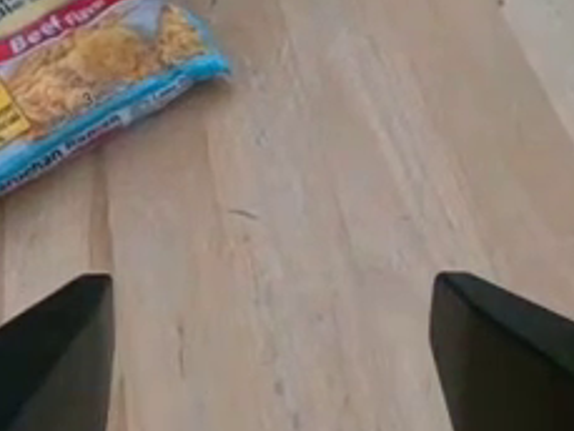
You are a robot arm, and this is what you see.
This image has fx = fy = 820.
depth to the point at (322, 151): 13.5in.
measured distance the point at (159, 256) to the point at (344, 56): 4.9in.
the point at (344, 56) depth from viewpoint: 14.5in.
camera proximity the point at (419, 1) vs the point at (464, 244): The point at (464, 244).
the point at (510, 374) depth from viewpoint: 3.5in.
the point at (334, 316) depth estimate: 11.9in.
